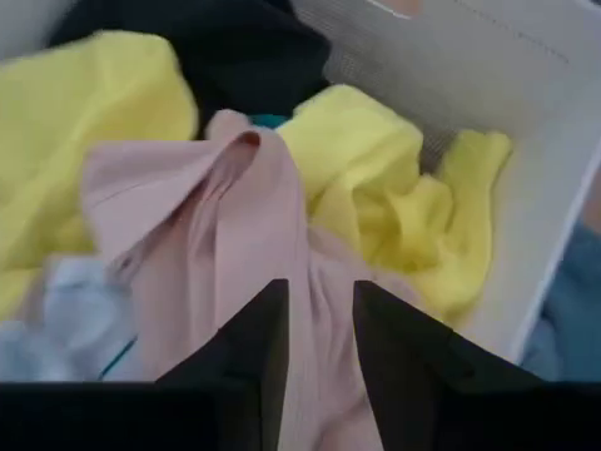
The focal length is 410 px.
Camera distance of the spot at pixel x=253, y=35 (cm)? About 24.5 cm.
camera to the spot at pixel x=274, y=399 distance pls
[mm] About 76 mm.
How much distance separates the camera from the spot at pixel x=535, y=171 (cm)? About 21.1 cm.
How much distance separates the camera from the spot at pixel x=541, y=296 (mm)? About 152 mm.
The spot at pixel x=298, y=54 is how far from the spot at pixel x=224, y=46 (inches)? About 1.8 in.
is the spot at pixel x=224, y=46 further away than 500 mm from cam No.
